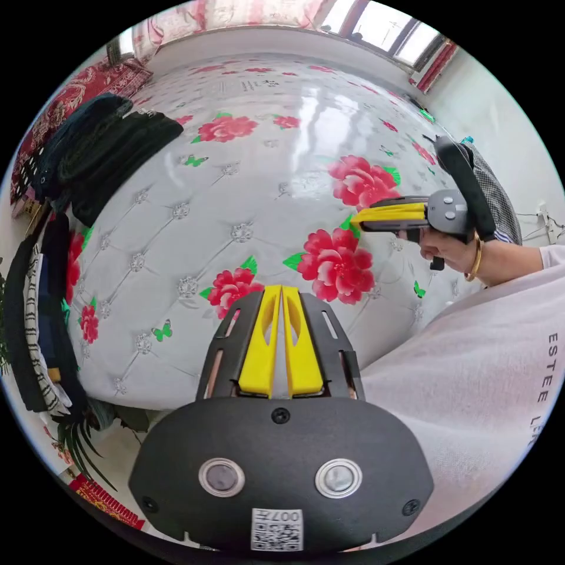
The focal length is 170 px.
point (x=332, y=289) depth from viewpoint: 0.255m
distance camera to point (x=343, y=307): 0.254m
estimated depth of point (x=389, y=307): 0.270m
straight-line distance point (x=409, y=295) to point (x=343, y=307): 0.160m
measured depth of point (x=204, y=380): 0.061m
